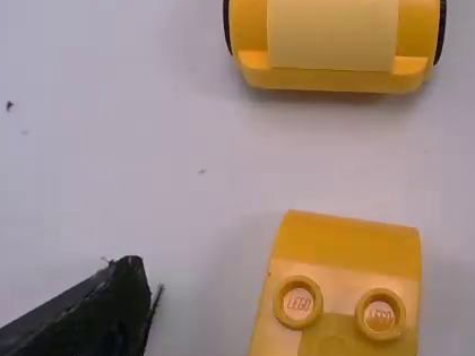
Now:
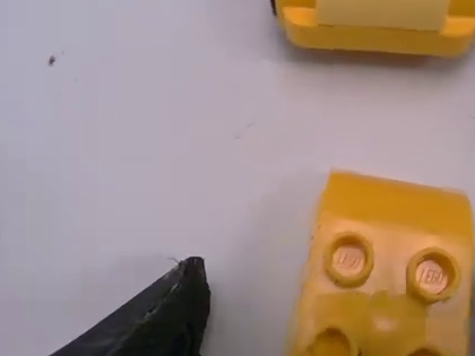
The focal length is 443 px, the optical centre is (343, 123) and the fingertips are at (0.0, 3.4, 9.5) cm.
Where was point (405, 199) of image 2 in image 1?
[353, 241]
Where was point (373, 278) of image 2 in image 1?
[322, 321]
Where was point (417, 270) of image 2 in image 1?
[366, 311]
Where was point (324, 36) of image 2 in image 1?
[278, 78]
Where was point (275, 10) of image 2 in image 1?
[231, 53]
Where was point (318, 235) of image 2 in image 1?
[269, 280]
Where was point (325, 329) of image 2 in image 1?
out of view
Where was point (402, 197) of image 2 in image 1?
[350, 239]
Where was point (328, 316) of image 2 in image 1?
out of view
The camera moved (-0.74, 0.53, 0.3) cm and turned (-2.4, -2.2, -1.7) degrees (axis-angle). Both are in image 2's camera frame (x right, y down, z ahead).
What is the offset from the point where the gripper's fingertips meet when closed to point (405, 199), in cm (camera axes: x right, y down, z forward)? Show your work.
Match in image 1: (353, 241)
Lens distortion: small
Without the rotation = (353, 241) rotated by (2.4, 2.2, 1.7) degrees = (367, 222)
Shift in x = 367 - 405 = -38 px
Pixels from centre = 367 - 343 = 24 px
Depth = (focal length · move right - pixels from centre · move ahead) / shift = (443 · (-0.74) - 24 · 0.3) / (-38) = (-327.82 - 7.2) / (-38) = -335.02 / (-38) = 8.8 cm
Right of the camera = (x - centre x) · depth / focal length = (405 - 343) · 8.8 / 443 = 1.2 cm
Down from the camera = (y - centre y) · depth / focal length = (199 - 123) · 8.8 / 443 = 1.5 cm
Offset = (right, down, depth) - fingertips = (1.2, 1.5, 8.8) - (0.0, 3.4, 9.5) = (1.2, -1.9, -0.7) cm
Would closing now pinch that exact spot? no
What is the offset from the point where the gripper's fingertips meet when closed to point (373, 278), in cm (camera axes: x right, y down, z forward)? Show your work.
Match in image 1: (322, 321)
Lens distortion: small
Without the rotation = (322, 321) rotated by (2.4, 2.2, 1.7) degrees = (334, 298)
Shift in x = 334 - 373 = -39 px
Pixels from centre = 334 - 343 = -9 px
Depth = (focal length · move right - pixels from centre · move ahead) / shift = (443 · (-0.74) - (-9) · 0.3) / (-39) = (-327.82 - (-2.7)) / (-39) = -325.12 / (-39) = 8.3 cm
Right of the camera = (x - centre x) · depth / focal length = (373 - 343) · 8.3 / 443 = 0.6 cm
Down from the camera = (y - centre y) · depth / focal length = (278 - 123) · 8.3 / 443 = 2.9 cm
Offset = (right, down, depth) - fingertips = (0.6, 2.9, 8.3) - (0.0, 3.4, 9.5) = (0.6, -0.5, -1.2) cm
Would closing now pinch that exact spot? yes
